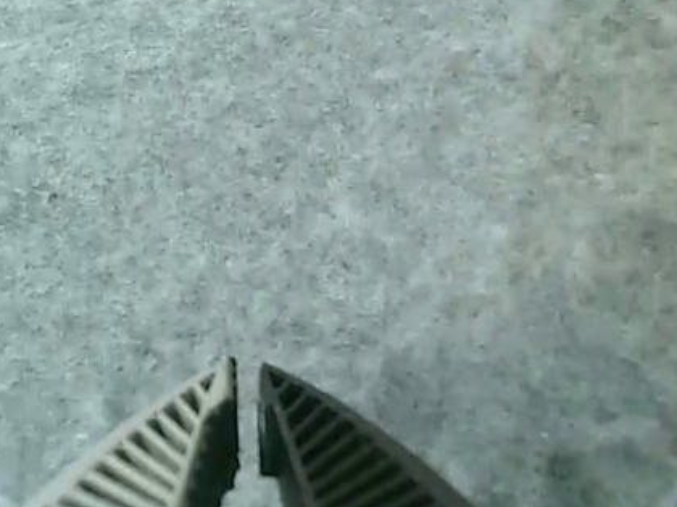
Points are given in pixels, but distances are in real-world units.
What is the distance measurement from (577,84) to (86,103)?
127 millimetres

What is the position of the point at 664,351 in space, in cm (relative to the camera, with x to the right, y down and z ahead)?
(7.1, 2.1, 16.0)

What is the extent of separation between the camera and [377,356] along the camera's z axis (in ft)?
0.53

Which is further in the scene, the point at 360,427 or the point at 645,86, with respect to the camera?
the point at 645,86

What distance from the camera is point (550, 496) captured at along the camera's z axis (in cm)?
15.1

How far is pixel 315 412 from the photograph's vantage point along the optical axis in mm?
110

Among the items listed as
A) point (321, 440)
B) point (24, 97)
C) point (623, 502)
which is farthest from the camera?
point (24, 97)

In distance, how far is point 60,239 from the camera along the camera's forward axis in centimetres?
17.7

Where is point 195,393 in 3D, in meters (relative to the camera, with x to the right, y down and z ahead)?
(-0.023, 0.022, 0.114)

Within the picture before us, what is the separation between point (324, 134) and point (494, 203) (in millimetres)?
46

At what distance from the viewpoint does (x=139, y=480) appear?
9.4 centimetres

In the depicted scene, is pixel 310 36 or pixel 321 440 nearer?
pixel 321 440

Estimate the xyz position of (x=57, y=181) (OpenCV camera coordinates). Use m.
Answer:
(-0.071, -0.018, 0.183)

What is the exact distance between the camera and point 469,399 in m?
0.16

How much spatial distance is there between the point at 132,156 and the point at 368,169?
6.0 cm

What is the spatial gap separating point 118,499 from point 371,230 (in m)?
0.10

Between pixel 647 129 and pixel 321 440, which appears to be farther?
pixel 647 129

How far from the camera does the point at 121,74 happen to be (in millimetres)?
194

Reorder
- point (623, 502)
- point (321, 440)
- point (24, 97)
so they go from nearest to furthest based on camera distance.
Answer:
point (321, 440) < point (623, 502) < point (24, 97)

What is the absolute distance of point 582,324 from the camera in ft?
0.54

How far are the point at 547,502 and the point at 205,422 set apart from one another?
8.1 centimetres

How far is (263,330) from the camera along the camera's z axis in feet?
0.55

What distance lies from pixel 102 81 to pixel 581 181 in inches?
4.95
